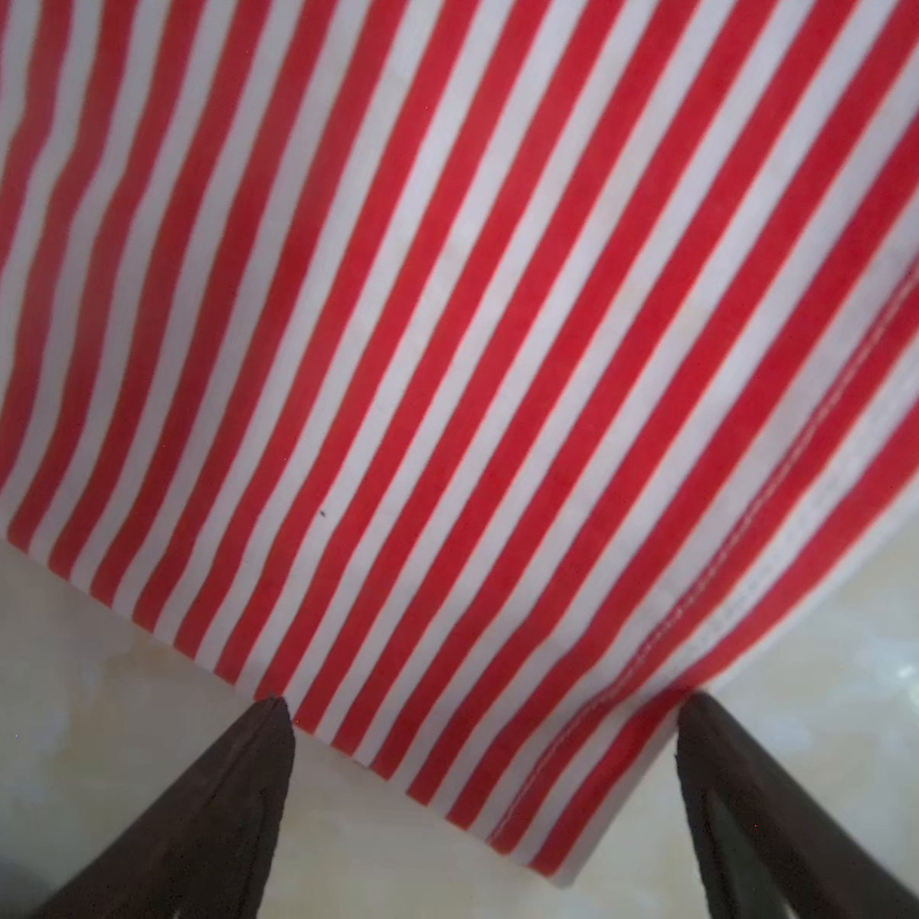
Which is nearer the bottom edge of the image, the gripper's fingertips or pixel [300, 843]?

pixel [300, 843]

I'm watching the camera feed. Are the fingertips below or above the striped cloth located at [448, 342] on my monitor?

below

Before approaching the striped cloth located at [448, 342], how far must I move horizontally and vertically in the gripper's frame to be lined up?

left by 0.5 centimeters, up by 6.3 centimeters

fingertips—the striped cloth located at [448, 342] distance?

6.8 centimeters

